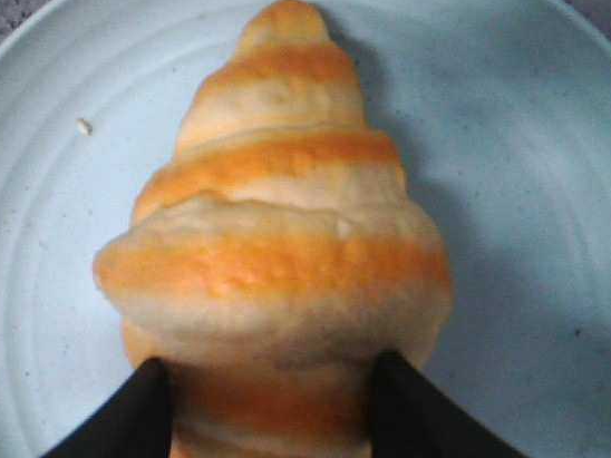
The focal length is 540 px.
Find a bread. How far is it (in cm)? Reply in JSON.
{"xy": [275, 273], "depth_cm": 10.4}
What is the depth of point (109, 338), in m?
0.160
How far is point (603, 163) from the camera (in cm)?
14.0
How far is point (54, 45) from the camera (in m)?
0.145
